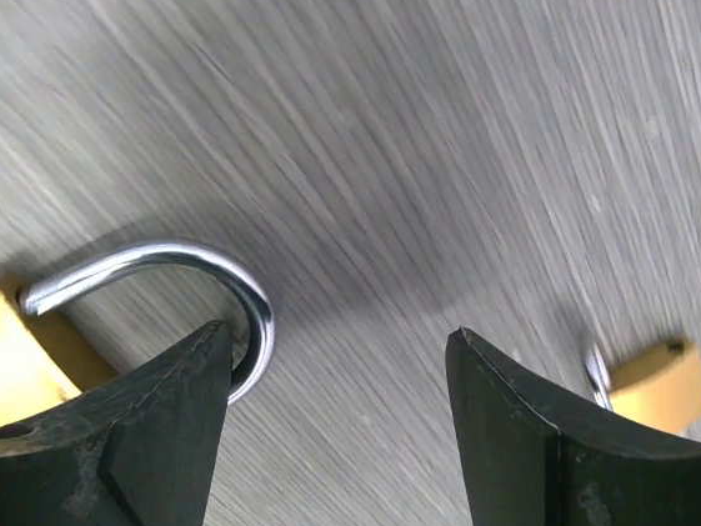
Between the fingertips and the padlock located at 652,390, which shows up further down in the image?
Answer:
the padlock located at 652,390
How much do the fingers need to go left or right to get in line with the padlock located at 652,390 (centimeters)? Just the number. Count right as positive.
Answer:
10
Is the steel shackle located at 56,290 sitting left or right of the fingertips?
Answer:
left
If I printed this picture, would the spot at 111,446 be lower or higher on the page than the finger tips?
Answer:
lower
